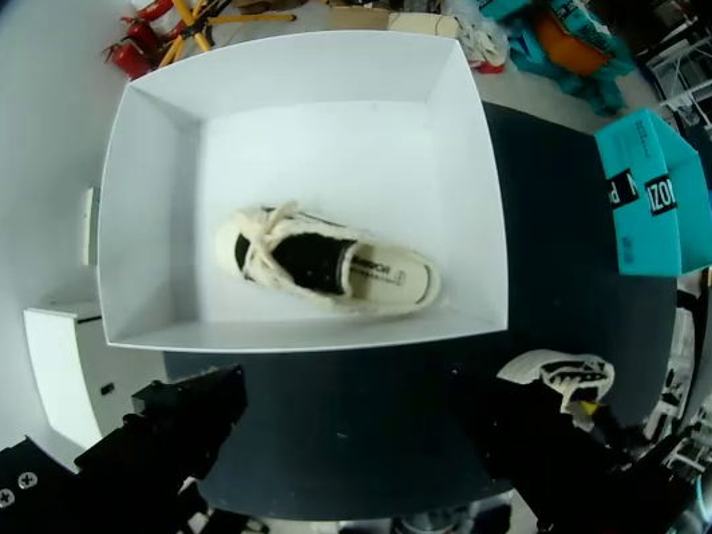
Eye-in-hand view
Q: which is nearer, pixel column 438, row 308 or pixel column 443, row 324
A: Pixel column 443, row 324
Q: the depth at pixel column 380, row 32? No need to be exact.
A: Approximately 209 mm
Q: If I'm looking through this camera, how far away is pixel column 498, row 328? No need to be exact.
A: Approximately 208 mm
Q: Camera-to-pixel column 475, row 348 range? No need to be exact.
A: Approximately 352 mm
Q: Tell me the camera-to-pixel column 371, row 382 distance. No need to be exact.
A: Approximately 344 mm
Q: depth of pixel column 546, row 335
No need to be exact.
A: Approximately 358 mm
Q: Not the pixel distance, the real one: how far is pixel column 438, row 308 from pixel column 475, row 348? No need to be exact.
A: Approximately 89 mm
